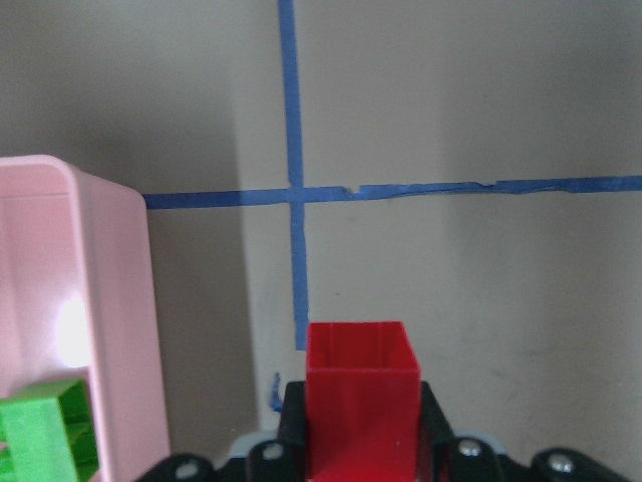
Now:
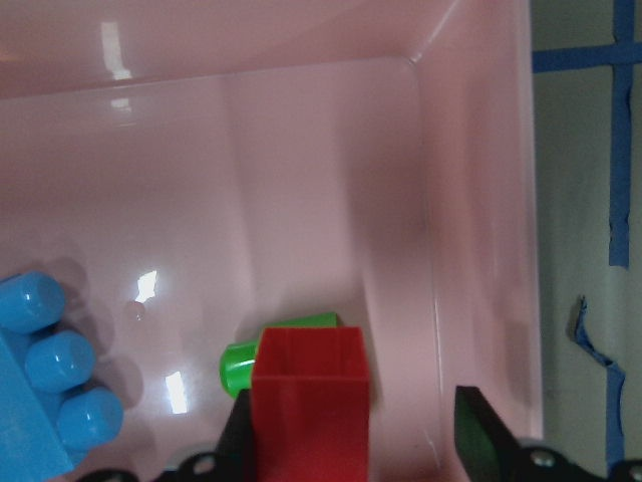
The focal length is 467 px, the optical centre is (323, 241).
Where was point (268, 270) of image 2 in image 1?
[35, 346]
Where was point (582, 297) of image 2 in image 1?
[276, 373]
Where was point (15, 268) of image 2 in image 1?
out of view
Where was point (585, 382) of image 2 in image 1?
hidden
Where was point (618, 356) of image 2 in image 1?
hidden
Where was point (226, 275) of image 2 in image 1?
[4, 349]
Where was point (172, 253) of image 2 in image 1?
out of view
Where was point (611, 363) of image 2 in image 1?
hidden
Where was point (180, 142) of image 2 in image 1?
out of view
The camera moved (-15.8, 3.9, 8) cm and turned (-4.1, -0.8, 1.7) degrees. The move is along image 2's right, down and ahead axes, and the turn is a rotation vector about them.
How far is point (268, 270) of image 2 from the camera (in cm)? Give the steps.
Same point in image 1: (35, 346)
Lens distortion: small
With the camera's turn undone = (35, 346) rotated by (4.1, 0.8, -1.7) degrees = (51, 319)
Shift in x = 51 - 268 = -217 px
Pixels from centre = 51 - 323 = -272 px
Depth = (focal length × move right - pixels from centre × move ahead) / shift = (467 × (-15.8) - (-272) × 8) / (-217) = (-7378.6 - (-2176)) / (-217) = -5202.6 / (-217) = 24.0 cm
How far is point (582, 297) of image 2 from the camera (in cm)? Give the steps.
Same point in image 1: (276, 373)
Lens distortion: small
With the camera's turn undone = (276, 373) rotated by (4.1, 0.8, -1.7) degrees = (287, 339)
Shift in x = 287 - 582 = -295 px
Pixels from centre = 287 - 323 = -36 px
Depth = (focal length × move right - pixels from centre × move ahead) / shift = (467 × (-15.8) - (-36) × 8) / (-295) = (-7378.6 - (-288)) / (-295) = -7090.6 / (-295) = 24.0 cm
